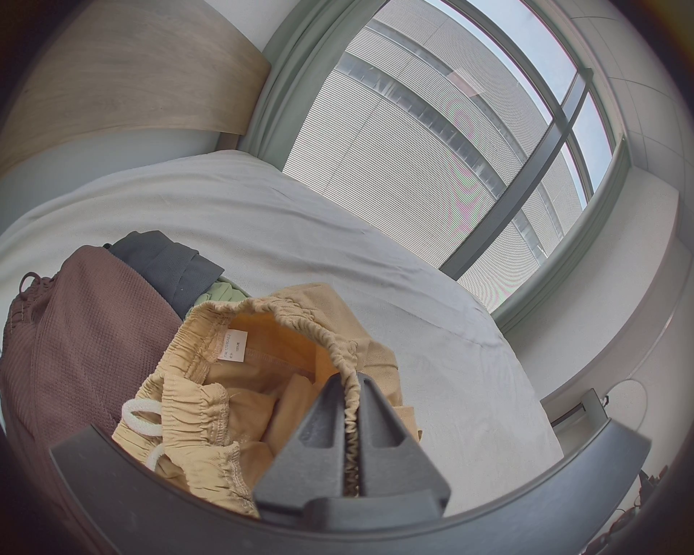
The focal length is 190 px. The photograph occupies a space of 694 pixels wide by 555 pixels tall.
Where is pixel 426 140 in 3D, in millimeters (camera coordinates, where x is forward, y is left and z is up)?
(874, -459, 794)

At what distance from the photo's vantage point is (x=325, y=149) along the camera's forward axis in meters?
0.902

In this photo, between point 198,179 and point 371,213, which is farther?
point 371,213

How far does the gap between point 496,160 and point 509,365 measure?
124.8 cm

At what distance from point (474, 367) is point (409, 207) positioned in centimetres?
97.3

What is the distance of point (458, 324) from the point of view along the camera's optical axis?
63.6cm

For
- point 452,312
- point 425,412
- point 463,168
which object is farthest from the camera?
point 463,168

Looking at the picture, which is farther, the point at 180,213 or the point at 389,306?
the point at 389,306

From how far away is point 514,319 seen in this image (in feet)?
4.488

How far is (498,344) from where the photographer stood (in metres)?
0.778

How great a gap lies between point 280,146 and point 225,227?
0.748m

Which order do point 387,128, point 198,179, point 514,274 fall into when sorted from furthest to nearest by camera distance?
1. point 514,274
2. point 387,128
3. point 198,179

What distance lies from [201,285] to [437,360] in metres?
0.464

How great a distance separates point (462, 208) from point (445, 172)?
29.1 centimetres

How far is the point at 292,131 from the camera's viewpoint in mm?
757

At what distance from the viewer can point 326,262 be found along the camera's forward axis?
428 mm

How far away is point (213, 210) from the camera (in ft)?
1.074

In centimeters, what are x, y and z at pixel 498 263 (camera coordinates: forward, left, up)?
(122.4, -119.9, 11.0)

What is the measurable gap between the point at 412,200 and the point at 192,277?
1.194m

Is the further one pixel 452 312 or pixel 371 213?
pixel 371 213

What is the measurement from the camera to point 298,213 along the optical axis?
55.4 centimetres

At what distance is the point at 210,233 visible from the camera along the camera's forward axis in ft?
0.913

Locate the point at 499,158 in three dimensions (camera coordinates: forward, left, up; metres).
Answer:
(0.897, -1.028, 0.801)
